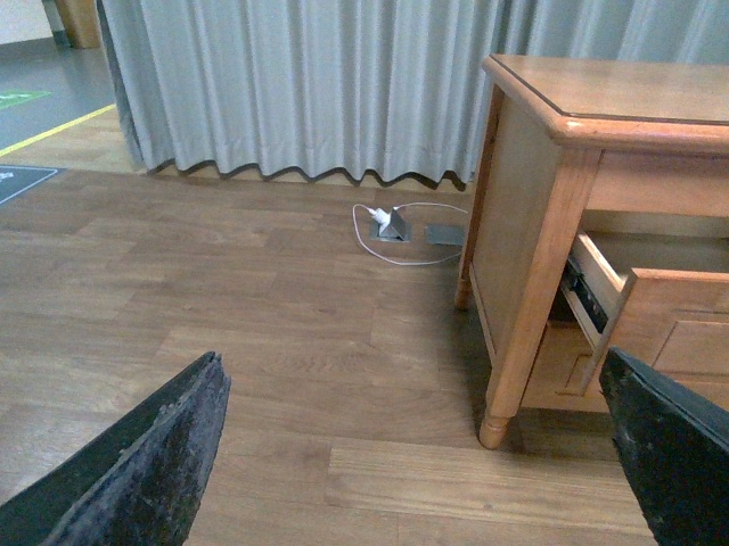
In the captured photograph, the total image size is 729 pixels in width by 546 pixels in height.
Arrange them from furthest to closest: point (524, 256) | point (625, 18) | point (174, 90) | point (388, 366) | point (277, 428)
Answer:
1. point (174, 90)
2. point (625, 18)
3. point (388, 366)
4. point (277, 428)
5. point (524, 256)

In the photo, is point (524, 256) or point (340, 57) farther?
point (340, 57)

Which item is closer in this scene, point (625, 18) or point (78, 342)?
point (78, 342)

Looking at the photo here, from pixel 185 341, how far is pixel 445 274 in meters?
0.622

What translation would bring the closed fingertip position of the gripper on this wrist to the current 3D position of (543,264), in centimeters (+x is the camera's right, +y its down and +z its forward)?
(18.8, -3.5, 39.9)

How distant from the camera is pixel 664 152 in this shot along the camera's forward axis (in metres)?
0.422

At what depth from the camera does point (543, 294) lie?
20.56 inches

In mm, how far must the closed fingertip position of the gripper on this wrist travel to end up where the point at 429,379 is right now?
766

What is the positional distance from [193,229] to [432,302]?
71.6 centimetres

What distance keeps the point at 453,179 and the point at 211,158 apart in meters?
0.862

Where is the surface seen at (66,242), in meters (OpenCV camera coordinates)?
(-0.797, -0.099, 1.207)

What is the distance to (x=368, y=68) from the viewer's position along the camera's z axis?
4.615ft

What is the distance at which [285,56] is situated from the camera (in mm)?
1389

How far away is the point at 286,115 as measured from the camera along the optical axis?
1.499 metres

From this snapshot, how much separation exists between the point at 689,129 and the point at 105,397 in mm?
901

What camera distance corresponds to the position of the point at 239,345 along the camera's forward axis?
906mm

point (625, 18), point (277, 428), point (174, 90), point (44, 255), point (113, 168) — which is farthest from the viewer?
point (113, 168)

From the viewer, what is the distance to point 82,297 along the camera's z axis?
3.329 feet

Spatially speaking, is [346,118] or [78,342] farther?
[346,118]

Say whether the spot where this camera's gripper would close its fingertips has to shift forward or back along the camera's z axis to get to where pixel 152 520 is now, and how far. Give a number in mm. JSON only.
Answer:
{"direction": "back", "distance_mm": 30}

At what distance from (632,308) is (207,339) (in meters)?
0.769

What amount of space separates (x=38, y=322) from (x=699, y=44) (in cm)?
185.9

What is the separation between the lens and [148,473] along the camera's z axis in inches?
2.74

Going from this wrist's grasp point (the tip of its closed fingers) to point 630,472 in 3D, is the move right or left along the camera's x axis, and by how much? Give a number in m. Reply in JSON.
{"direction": "right", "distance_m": 0.043}

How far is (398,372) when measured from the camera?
854 mm

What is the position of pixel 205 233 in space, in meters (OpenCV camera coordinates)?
(-0.445, -0.130, 1.274)

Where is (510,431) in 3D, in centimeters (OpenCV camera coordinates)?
(24.0, 24.8, 73.9)
